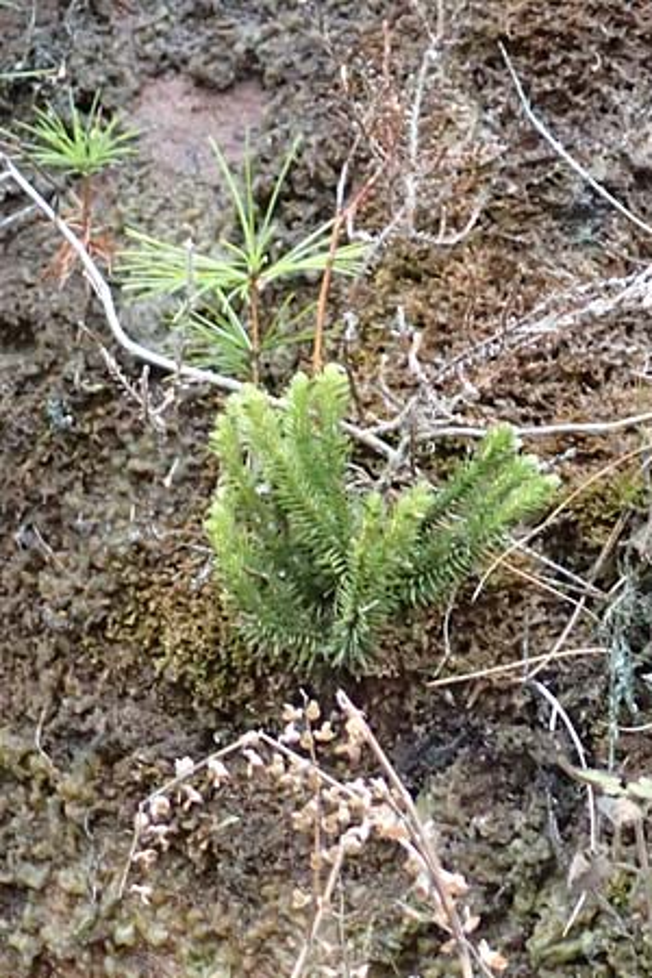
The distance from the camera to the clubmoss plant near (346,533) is 49 cm.
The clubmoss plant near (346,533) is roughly 8 cm across.
